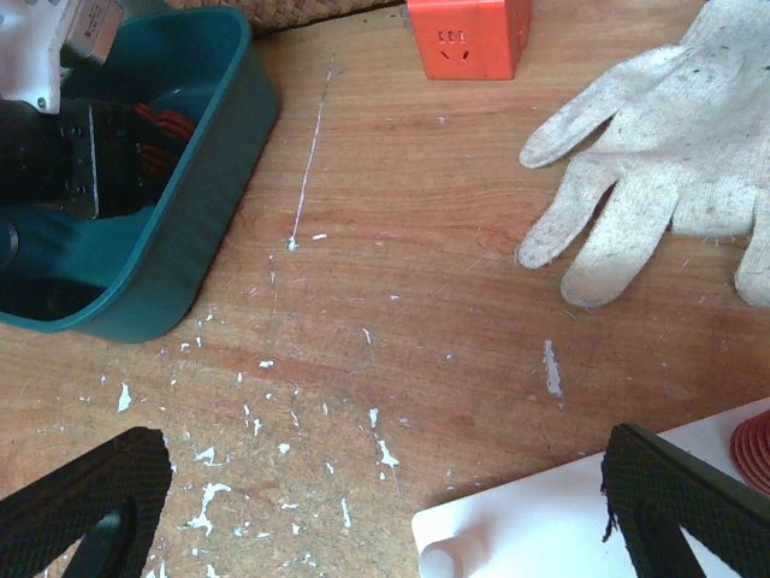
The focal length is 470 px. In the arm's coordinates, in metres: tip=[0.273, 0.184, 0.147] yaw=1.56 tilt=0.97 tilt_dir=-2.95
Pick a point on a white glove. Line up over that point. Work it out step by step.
White glove: pixel (682, 149)
Spot straight below the gripper: (472, 489)
Offset right in the image ≈ 0.114 m
Offset up in the image ≈ 0.144 m
Image right, in the arm's axes = (cos(yaw), sin(yaw)) = (cos(1.56), sin(1.56)) = (0.011, 1.000)
Image up, in the arm's axes = (-sin(yaw), cos(yaw)) = (-1.000, 0.011)
Move = offset right * image right + offset up * image up = 0.114 * (0.011, 1.000) + 0.144 * (-1.000, 0.011) = (-0.143, 0.116) m
Target = tip + move = (0.273, 0.184) + (-0.143, 0.116) = (0.130, 0.300) m
Distance to move = sqrt((-0.143)^2 + 0.116^2) = 0.184 m
Lined up already (within 0.02 m)? 0.184 >= 0.02, so no
